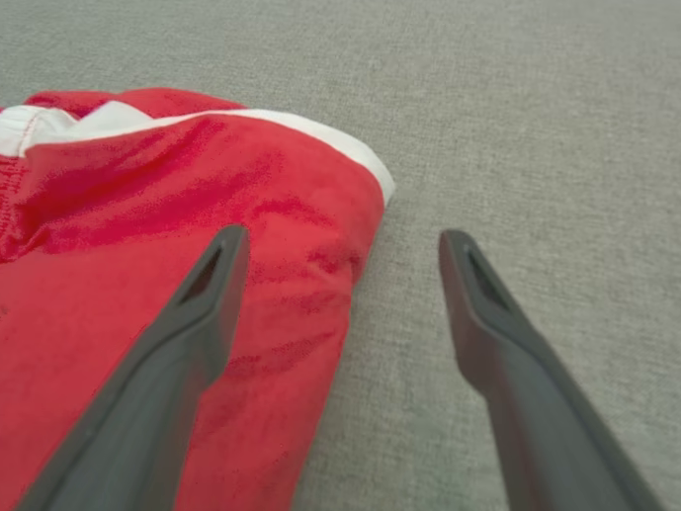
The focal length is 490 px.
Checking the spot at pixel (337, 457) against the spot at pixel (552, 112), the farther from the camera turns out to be the spot at pixel (552, 112).
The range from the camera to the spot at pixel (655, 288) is 15.5 cm.
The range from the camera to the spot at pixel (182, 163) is 14.2 cm.
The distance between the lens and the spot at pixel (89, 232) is 14.5 cm.
